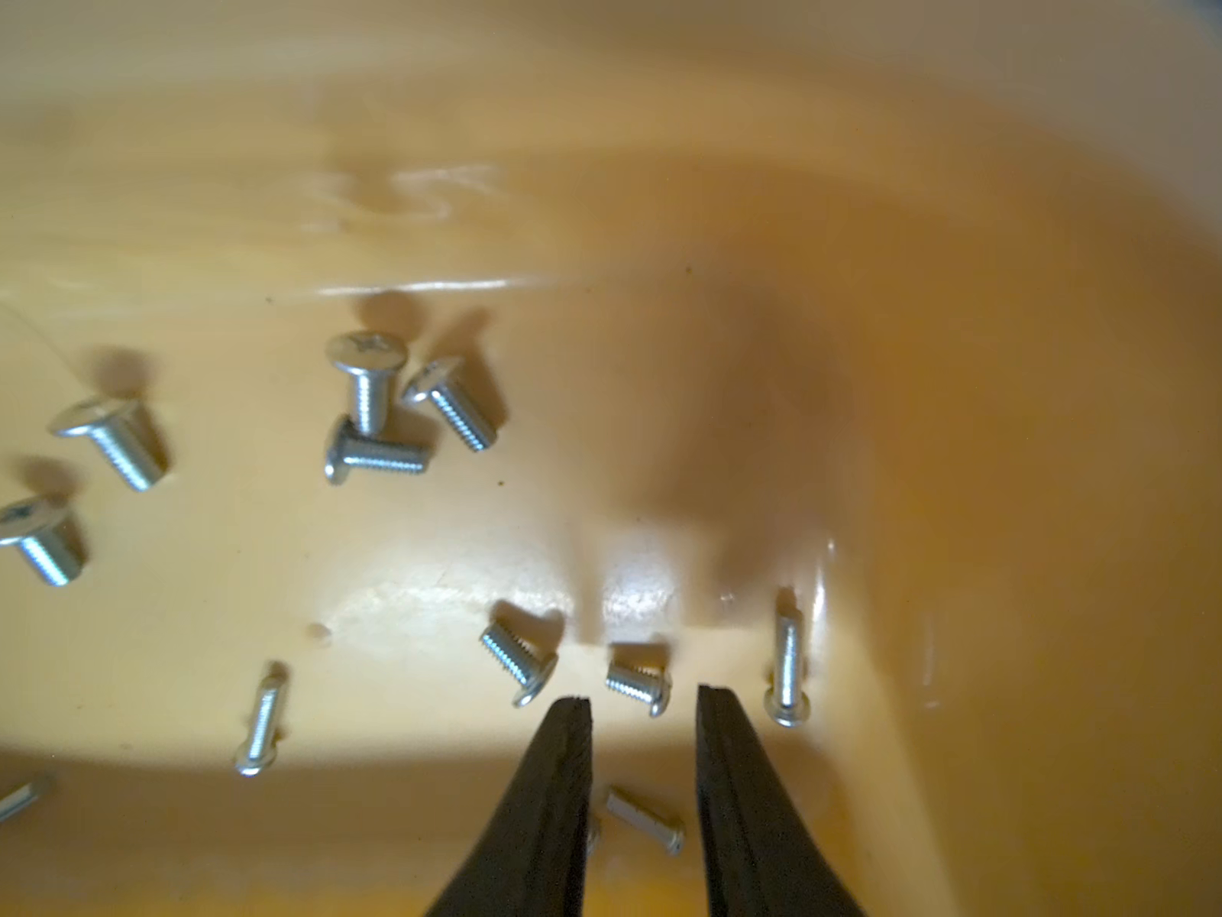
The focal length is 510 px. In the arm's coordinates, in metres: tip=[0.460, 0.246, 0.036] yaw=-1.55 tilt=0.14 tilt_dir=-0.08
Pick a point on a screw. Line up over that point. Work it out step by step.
Screw: at (98, 418)
Spot straight below the gripper: (646, 673)
Offset right in the picture ≈ -0.096 m
Offset up in the picture ≈ 0.053 m
Picture right, in the arm's axes = (cos(yaw), sin(yaw)) = (cos(-1.55), sin(-1.55)) = (0.021, -1.000)
Picture up, in the arm's axes = (-sin(yaw), cos(yaw)) = (1.000, 0.021)
Move = offset right × picture right + offset up × picture up = -0.096 × (0.021, -1.000) + 0.053 × (1.000, 0.021) = (0.051, 0.097) m
New position = tip + move = (0.460, 0.246) + (0.051, 0.097) = (0.511, 0.343) m
Length of the move = √(0.051² + 0.097²) = 0.110 m
Already lined up (within 0.02 m)? 0.110 ≥ 0.02, so no
